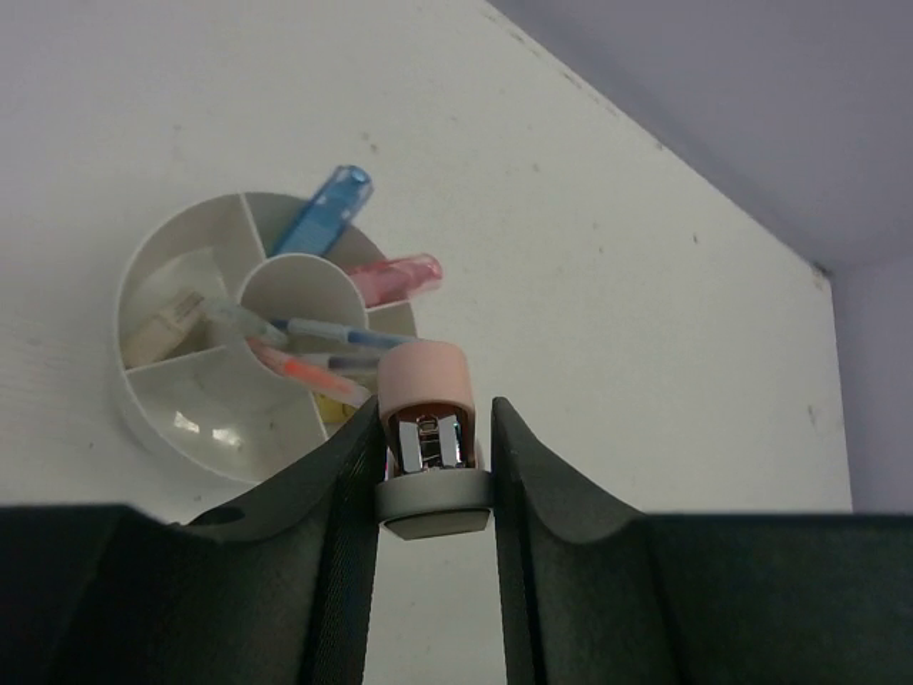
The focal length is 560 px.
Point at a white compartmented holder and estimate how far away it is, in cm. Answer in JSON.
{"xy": [207, 406], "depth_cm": 31.5}
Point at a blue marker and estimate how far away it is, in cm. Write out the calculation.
Pixel: (331, 210)
Edges: (307, 204), (342, 232)
Size in the image = sqrt((342 - 307)**2 + (232 - 204)**2) = 45 px
True size ~ 2.3 cm
Distance from the camera = focal length * true size / size in the image = 560 * 2.3 / 45 = 28.6 cm
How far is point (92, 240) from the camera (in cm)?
31.4
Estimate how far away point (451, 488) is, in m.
0.116
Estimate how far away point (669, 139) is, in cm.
71.5
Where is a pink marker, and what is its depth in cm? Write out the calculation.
Pixel: (388, 281)
Edges: (392, 260), (400, 301)
Size in the image = sqrt((400 - 392)**2 + (301 - 260)**2) = 42 px
True size ~ 2.3 cm
Distance from the camera = focal length * true size / size in the image = 560 * 2.3 / 42 = 30.7 cm
